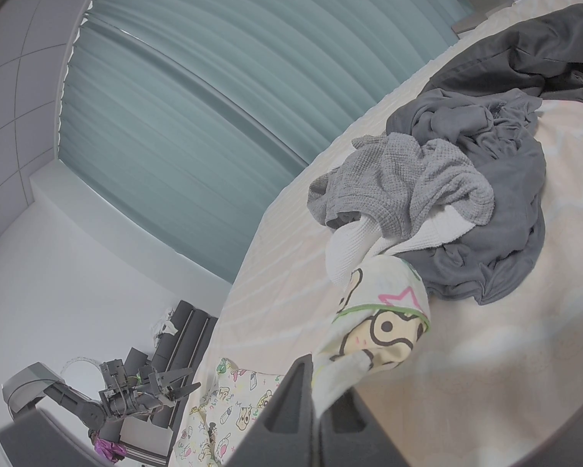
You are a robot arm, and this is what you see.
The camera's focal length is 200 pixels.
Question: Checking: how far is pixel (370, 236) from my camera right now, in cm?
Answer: 19.5 cm

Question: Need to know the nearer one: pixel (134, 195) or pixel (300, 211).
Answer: Pixel (300, 211)

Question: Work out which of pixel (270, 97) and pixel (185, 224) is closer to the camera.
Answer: Pixel (270, 97)

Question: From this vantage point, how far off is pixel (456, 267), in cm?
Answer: 12.8 cm

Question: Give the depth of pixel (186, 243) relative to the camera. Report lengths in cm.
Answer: 199.2 cm

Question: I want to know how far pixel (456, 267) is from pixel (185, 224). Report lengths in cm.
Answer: 206.9 cm

